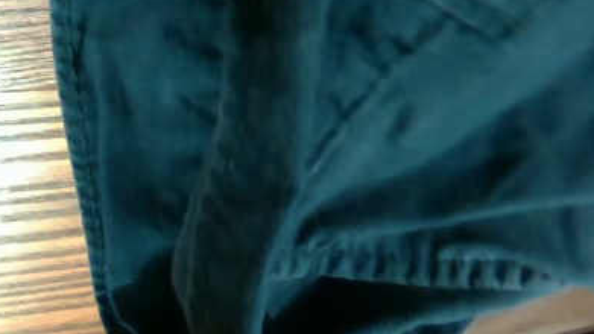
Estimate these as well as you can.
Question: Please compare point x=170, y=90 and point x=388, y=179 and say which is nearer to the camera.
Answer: point x=170, y=90

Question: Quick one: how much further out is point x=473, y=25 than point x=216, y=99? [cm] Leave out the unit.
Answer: 2.4

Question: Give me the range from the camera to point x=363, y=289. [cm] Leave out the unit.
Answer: 19.3

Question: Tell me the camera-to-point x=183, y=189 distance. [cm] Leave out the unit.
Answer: 13.5

